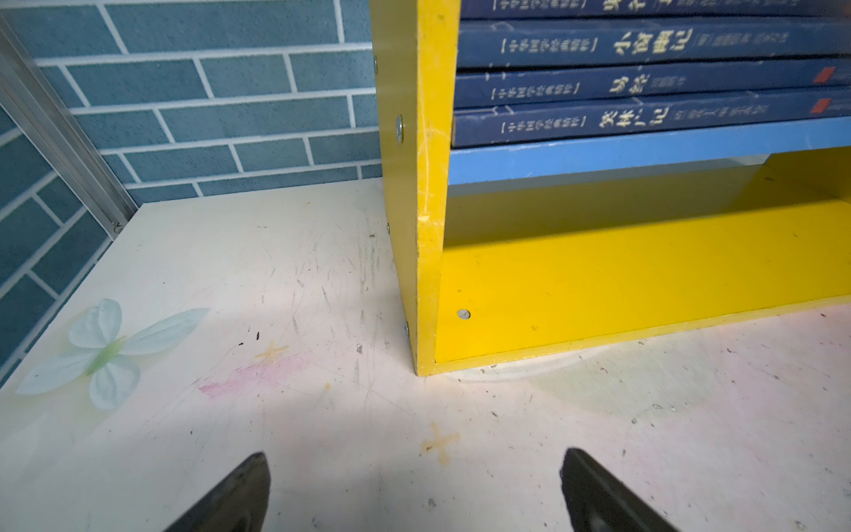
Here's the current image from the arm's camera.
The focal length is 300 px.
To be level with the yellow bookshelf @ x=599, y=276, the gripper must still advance 16.6 centimeters.
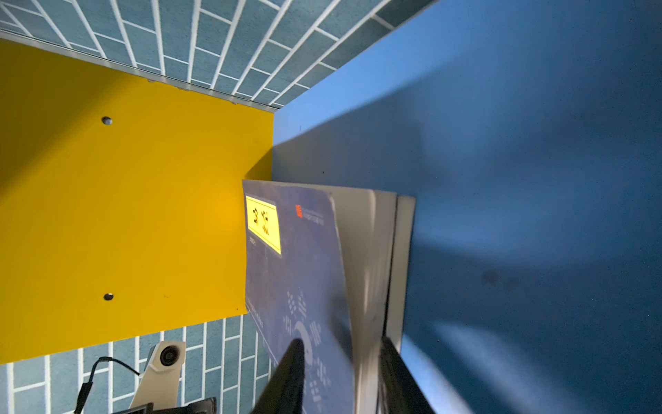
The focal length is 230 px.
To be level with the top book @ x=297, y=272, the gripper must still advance 2.9 centimeters.
